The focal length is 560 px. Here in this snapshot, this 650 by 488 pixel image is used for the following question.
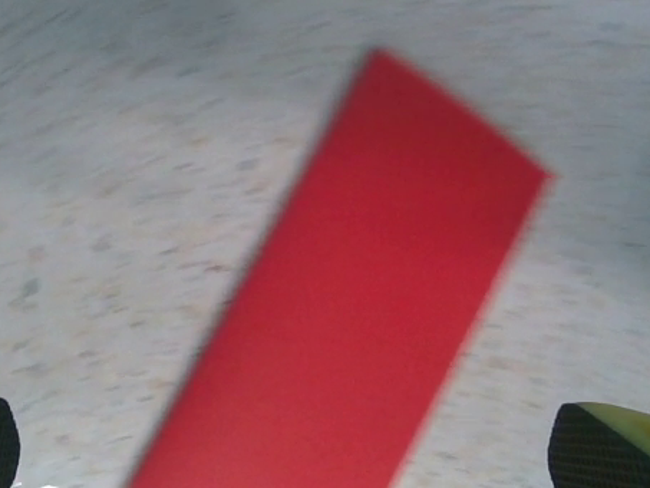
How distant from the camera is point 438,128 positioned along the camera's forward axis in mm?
225

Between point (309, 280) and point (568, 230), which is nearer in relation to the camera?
point (309, 280)

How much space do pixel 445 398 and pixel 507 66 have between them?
0.138 metres

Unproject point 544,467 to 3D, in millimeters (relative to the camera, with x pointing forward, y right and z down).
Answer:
(253, 94, 96)

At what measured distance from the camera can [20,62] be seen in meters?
0.174

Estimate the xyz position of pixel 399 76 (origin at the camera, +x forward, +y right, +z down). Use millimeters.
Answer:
(218, 29, -65)

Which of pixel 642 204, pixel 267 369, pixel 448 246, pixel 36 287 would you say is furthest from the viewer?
pixel 642 204

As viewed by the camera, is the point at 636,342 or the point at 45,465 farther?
the point at 636,342

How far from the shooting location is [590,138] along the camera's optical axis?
9.80 inches

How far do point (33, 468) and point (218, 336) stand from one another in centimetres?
7.7

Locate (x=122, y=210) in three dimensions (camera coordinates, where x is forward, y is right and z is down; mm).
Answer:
(188, -70, -12)

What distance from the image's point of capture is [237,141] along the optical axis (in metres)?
0.199

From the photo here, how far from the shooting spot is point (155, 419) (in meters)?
0.197

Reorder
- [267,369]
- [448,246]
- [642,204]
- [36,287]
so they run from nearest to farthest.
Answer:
[36,287], [267,369], [448,246], [642,204]

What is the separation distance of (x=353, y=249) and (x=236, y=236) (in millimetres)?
46

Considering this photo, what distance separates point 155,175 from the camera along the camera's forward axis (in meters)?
0.191

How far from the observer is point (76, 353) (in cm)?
18.7

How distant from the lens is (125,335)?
0.629 feet

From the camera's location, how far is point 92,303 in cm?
18.7

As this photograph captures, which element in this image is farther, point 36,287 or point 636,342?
point 636,342

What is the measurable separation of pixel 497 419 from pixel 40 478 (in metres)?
0.179

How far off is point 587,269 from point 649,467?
0.194m

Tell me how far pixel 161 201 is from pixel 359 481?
0.438 ft
